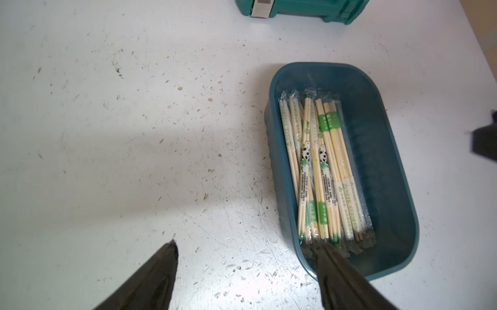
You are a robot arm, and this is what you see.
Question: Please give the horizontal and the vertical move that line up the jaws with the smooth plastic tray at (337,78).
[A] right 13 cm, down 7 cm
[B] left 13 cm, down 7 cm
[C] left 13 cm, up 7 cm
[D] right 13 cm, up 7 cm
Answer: [D]

